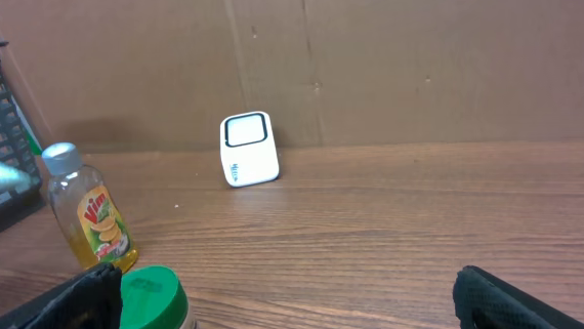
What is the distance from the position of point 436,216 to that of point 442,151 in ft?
0.630

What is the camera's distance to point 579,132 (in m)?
0.507

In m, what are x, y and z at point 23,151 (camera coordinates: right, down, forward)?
(-0.467, -0.023, 0.577)

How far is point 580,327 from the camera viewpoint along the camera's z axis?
0.061 meters

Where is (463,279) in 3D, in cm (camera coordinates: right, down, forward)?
(4.7, 3.2, 9.1)

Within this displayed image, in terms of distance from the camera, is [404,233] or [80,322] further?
[404,233]

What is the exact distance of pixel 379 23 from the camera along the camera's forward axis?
524 mm

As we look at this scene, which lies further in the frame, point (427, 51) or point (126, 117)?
point (126, 117)

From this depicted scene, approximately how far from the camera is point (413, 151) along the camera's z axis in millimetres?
569

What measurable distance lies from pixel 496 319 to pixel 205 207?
474mm

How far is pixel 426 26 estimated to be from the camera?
0.506 meters

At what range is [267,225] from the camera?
0.445 metres

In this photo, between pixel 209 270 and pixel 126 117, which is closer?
pixel 209 270

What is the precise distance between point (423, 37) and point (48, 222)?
0.679 metres

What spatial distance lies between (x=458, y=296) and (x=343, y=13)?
525 mm

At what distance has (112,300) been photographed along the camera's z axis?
0.299 feet

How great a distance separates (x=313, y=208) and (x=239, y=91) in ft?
1.039

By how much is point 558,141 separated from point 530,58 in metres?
0.143

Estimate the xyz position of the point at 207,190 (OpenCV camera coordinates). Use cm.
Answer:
(-14.3, 4.3, 56.6)

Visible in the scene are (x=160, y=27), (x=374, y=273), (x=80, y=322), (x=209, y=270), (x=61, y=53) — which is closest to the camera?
(x=80, y=322)

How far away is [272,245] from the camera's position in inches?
15.98

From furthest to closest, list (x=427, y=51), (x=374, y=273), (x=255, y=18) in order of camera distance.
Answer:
(x=255, y=18) > (x=427, y=51) > (x=374, y=273)

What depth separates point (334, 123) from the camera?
628 millimetres
